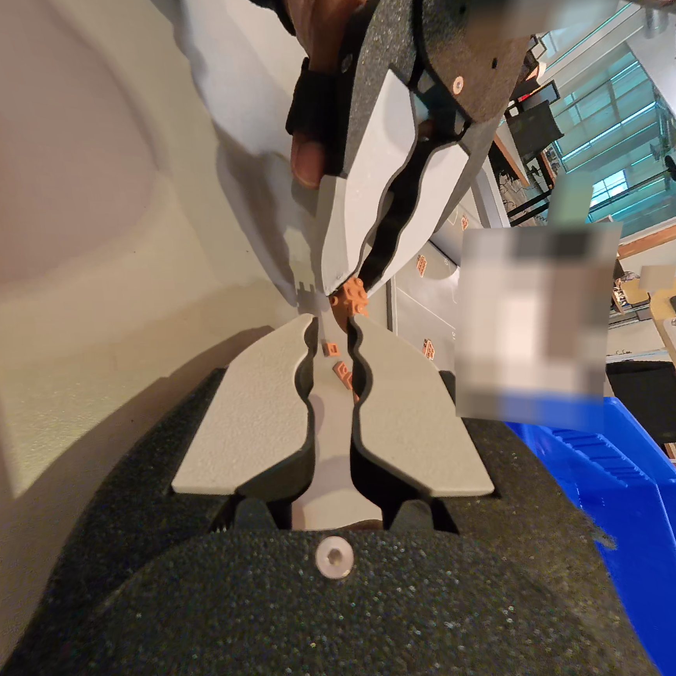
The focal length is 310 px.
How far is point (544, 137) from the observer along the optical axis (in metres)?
2.88

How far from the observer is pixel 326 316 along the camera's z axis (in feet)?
0.64

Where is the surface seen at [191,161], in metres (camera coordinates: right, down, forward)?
(-0.076, -0.091, 0.162)

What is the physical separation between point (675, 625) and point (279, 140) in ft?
1.86

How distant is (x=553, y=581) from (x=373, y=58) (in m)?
0.15

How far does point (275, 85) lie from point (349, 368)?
0.22m

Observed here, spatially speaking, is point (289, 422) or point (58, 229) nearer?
point (289, 422)

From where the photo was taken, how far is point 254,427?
0.248ft

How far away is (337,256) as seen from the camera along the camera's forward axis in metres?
0.15

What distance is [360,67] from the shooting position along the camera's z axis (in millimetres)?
112

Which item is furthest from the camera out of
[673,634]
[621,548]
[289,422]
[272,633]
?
[621,548]

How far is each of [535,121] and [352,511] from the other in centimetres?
378.6

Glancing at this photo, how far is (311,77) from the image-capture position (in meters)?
0.13

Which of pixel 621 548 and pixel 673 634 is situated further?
pixel 621 548

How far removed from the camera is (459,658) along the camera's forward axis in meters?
0.04

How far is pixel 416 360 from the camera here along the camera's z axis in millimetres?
101

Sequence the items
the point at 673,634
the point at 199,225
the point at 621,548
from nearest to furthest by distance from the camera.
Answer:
the point at 199,225 < the point at 673,634 < the point at 621,548

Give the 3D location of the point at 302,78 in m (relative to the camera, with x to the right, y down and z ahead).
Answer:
(-0.015, -0.110, 0.134)

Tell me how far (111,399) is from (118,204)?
0.08 m

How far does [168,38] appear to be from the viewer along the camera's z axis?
0.18 metres

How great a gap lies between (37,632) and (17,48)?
19.3 cm

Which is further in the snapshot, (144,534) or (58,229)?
(58,229)

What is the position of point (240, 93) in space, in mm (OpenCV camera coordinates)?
(-64, -160, 207)
